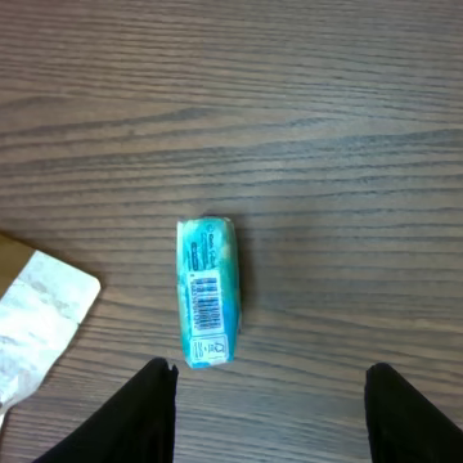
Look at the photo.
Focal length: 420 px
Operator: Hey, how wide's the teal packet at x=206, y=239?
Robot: 30 mm.
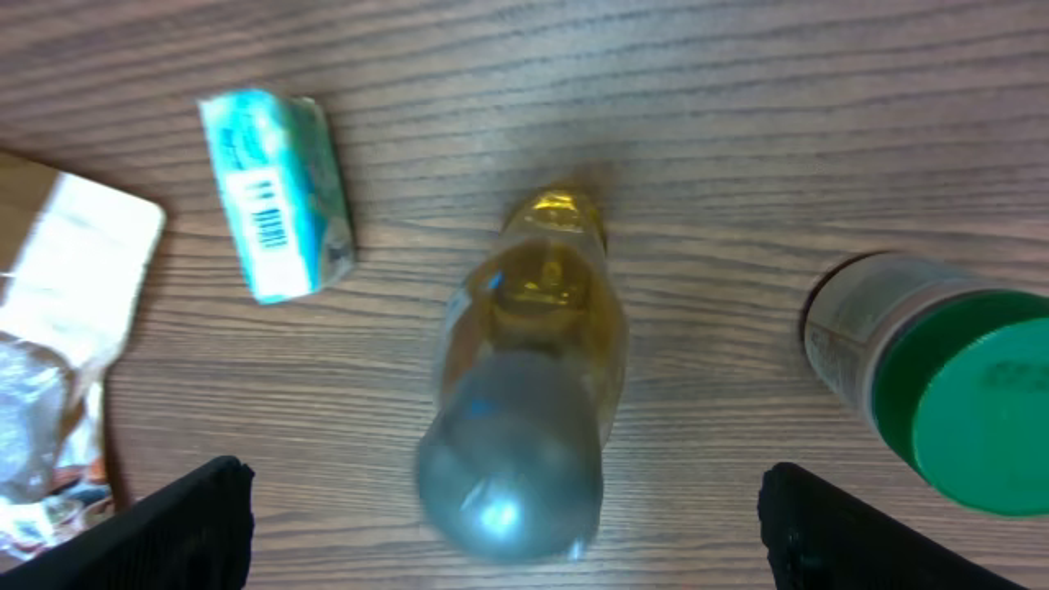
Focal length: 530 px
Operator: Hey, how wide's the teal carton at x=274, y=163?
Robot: 49 mm.
